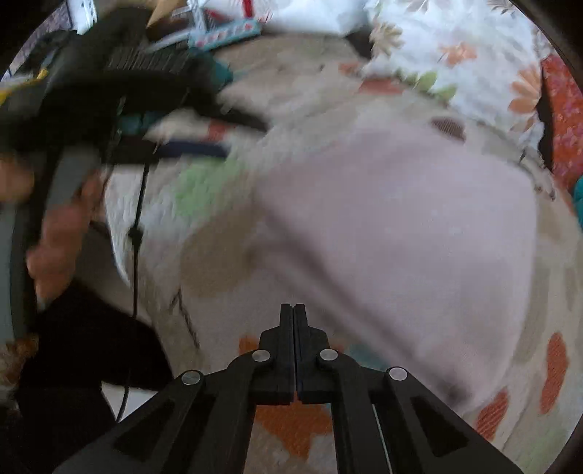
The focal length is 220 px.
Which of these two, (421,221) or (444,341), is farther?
(421,221)

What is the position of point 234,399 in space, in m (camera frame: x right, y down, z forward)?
(-0.016, 0.044, 0.054)

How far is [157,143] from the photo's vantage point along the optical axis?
0.132 m

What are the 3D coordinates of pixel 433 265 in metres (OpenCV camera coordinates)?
(0.090, 0.009, 0.118)

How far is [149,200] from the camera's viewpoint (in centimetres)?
22.5

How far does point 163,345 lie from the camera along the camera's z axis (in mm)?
161

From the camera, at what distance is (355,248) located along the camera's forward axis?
0.419 ft

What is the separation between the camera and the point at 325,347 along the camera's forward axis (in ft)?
0.269

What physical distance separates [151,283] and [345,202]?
18.4 cm

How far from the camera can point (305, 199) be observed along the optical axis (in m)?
0.143

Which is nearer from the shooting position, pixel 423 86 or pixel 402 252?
pixel 402 252

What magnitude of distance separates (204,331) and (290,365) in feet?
0.340

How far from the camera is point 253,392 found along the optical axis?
0.206 feet

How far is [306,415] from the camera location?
11.3cm

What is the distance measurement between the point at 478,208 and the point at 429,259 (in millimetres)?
115

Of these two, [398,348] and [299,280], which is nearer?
[398,348]

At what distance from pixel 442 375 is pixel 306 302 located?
4.07 inches
